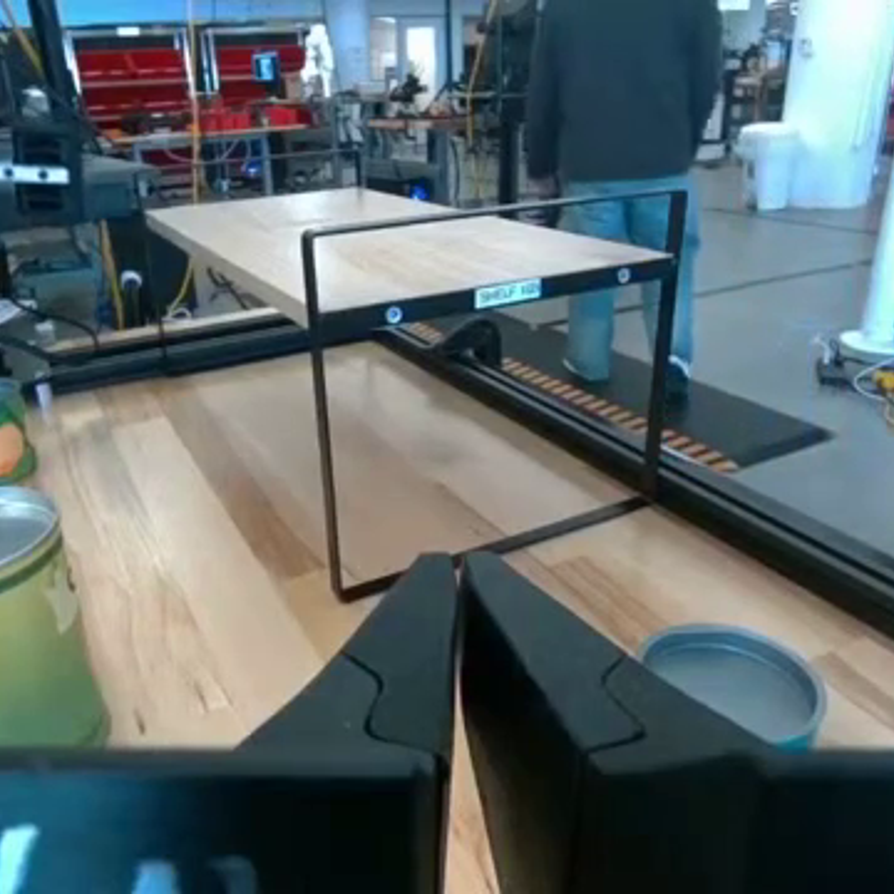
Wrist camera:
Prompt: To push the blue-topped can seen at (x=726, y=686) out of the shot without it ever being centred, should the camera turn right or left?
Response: left

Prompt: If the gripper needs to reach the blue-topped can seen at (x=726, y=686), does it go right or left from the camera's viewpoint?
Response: right

